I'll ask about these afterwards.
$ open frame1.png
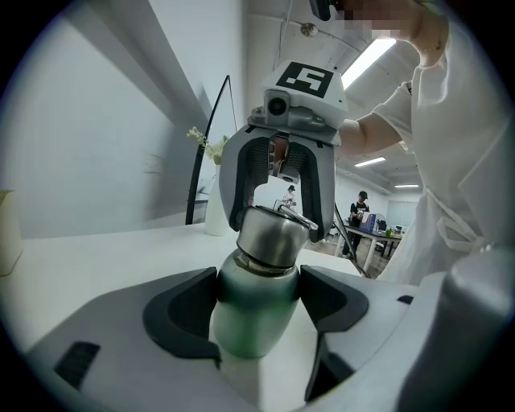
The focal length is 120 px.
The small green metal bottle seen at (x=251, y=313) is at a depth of 8 centimetres.
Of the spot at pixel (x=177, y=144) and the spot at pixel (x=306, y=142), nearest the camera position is the spot at pixel (x=306, y=142).
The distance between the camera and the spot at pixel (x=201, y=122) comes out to 92 centimetres.
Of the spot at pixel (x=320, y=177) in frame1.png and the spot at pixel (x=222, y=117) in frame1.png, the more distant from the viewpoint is the spot at pixel (x=222, y=117) in frame1.png.
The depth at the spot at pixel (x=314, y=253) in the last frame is 42 centimetres.
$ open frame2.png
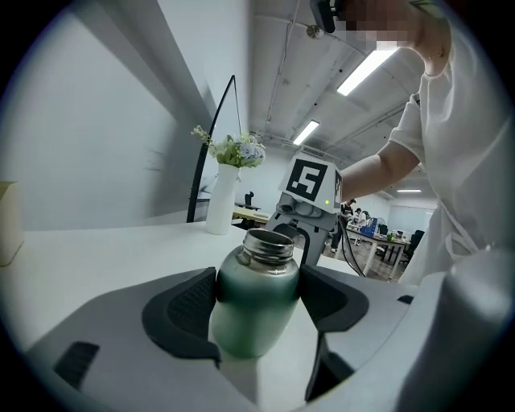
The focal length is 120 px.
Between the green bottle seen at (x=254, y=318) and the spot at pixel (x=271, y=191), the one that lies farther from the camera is the spot at pixel (x=271, y=191).
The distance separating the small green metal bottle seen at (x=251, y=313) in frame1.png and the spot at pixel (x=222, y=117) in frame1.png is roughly 109 centimetres.
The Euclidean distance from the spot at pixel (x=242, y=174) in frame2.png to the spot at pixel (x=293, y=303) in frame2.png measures 491 centimetres.
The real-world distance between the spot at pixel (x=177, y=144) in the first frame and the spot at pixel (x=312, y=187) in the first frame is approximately 108 centimetres.
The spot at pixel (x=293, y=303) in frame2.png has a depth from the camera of 7 centimetres.
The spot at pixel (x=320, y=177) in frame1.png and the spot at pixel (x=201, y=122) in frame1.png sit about 124 centimetres from each other.
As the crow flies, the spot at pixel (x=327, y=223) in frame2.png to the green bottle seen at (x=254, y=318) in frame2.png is 15 centimetres.
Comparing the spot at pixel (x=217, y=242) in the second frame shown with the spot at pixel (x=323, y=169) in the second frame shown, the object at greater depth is the spot at pixel (x=217, y=242) in the second frame shown.
